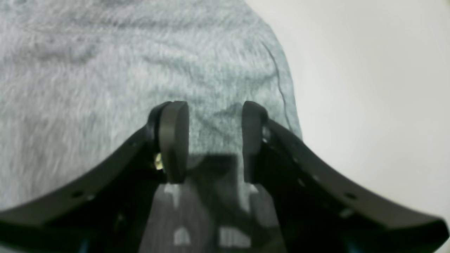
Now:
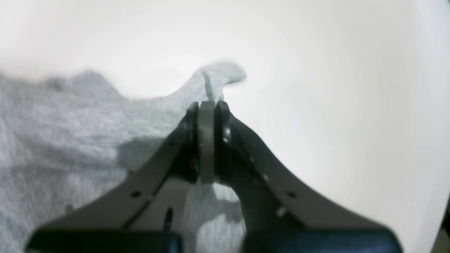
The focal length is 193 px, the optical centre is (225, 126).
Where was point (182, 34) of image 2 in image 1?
out of view
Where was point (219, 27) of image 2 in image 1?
out of view
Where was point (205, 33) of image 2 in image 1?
out of view
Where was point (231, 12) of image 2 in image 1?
out of view
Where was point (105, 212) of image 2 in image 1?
on the gripper
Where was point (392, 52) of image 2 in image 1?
out of view
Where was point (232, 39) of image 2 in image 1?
out of view
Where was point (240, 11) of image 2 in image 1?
out of view
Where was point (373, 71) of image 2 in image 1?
out of view
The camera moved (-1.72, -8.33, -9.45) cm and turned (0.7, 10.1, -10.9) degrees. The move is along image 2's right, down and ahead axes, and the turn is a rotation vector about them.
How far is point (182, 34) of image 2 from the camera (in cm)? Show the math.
Same point in image 1: out of view, so can't triangulate
Depth ≈ 19.9 cm
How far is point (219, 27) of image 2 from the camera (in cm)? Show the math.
Same point in image 1: out of view, so can't triangulate
Depth ≈ 20.6 cm
